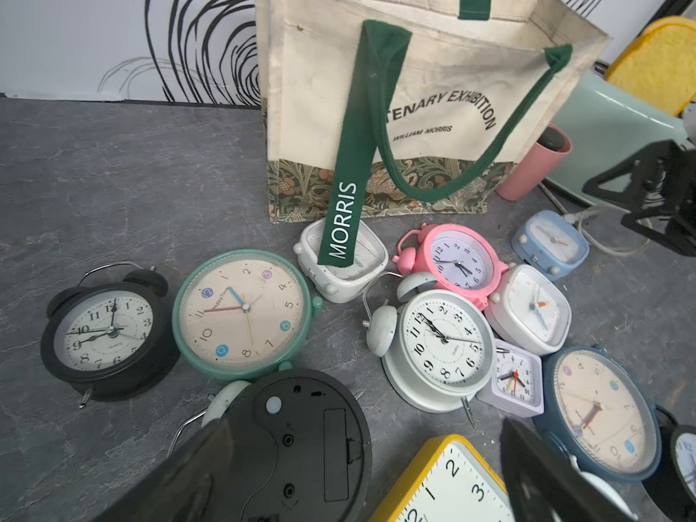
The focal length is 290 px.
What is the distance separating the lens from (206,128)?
460 mm

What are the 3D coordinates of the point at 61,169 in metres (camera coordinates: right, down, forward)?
(-0.347, -0.104, 0.379)

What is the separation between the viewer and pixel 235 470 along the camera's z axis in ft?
0.67

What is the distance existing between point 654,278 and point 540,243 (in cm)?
24.6

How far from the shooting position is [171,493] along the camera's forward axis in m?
0.07

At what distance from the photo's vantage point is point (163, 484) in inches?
2.68

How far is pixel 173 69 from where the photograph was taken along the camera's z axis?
1.579 ft

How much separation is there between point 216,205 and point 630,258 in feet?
2.18

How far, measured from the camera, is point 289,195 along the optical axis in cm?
36.3

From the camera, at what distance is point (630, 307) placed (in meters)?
0.42

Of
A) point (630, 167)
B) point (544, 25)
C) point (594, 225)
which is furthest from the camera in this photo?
point (594, 225)

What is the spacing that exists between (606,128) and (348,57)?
0.45 m

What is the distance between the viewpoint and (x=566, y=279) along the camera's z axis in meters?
0.43

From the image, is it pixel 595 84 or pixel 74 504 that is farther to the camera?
pixel 595 84

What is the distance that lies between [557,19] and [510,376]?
1.249 ft

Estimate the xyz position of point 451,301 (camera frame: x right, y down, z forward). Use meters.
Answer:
(0.116, 0.042, 0.318)

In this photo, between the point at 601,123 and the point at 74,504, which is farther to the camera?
the point at 601,123

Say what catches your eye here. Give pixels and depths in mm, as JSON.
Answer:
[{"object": "white square clock", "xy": [373, 258], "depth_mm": 348}, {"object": "yellow clock", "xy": [447, 488], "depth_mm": 240}, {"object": "black round clock", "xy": [307, 443], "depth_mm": 223}]
